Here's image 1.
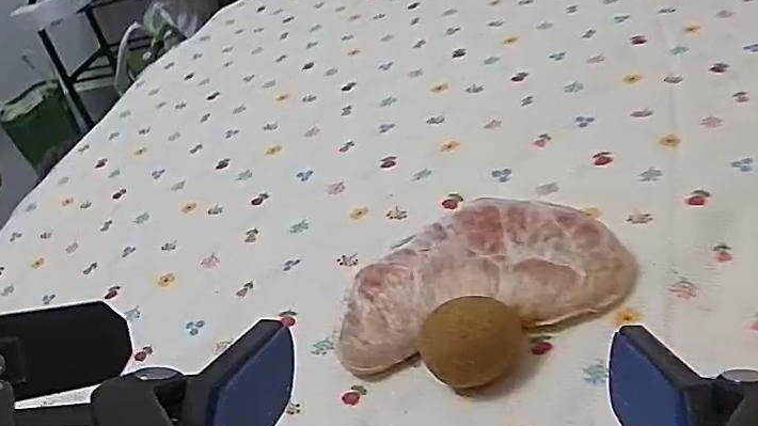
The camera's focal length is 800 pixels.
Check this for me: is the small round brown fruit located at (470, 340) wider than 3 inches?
no
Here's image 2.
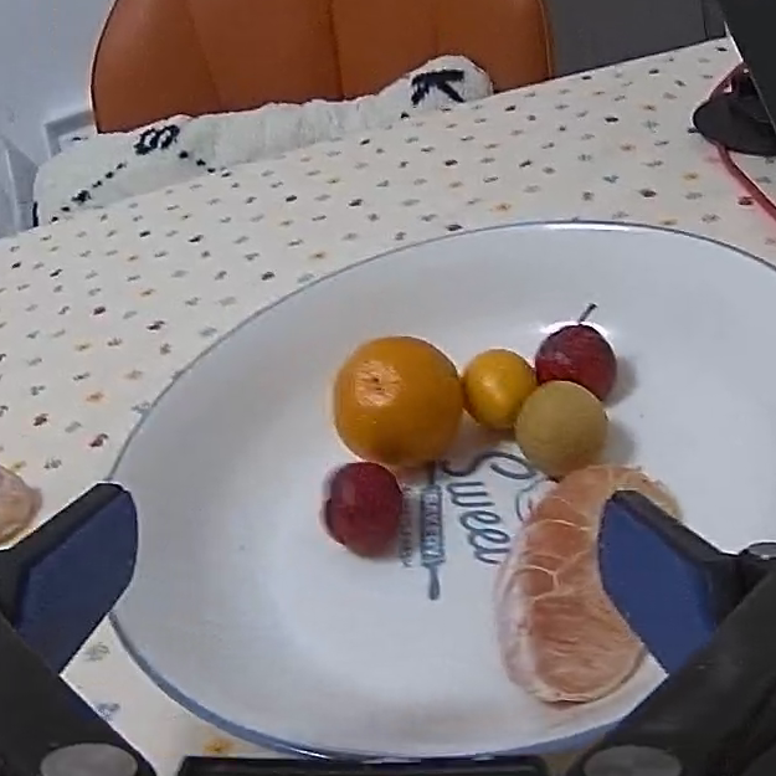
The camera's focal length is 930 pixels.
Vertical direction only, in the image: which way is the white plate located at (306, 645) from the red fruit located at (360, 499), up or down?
down
